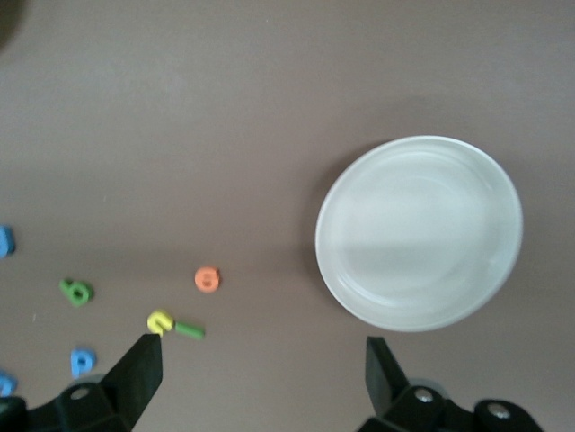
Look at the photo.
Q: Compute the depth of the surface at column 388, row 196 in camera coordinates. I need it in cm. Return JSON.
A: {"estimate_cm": 34.5}
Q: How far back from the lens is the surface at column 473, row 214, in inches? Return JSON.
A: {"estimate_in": 13.7}
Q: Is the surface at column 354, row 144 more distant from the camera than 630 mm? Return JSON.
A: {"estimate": false}
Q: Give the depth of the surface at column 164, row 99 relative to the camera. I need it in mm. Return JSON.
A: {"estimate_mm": 330}
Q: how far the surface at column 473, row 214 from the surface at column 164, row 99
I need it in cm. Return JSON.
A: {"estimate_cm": 32.3}
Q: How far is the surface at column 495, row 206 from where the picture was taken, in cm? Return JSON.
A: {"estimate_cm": 33.6}
